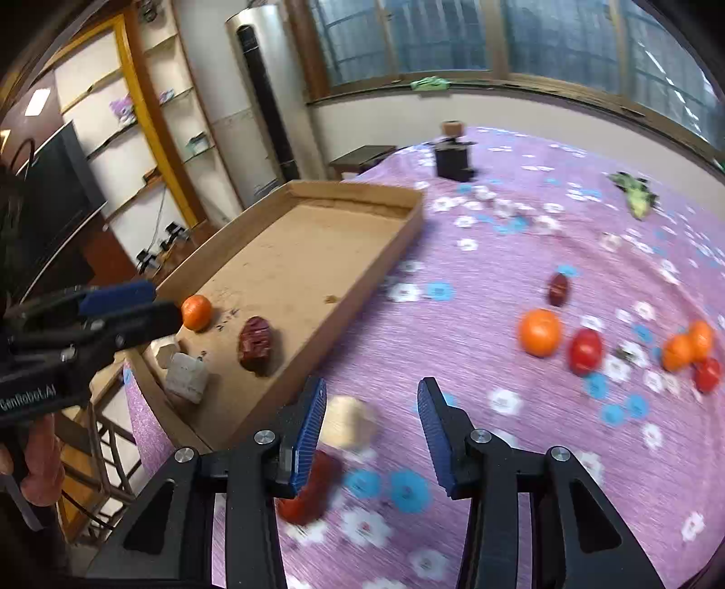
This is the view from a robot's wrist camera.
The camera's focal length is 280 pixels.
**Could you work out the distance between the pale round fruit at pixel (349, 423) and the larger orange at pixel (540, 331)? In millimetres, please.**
Close to 130mm.

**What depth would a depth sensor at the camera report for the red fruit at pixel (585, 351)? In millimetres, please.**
Approximately 138mm.

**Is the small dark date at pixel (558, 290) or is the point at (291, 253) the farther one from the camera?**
The point at (291, 253) is further away.

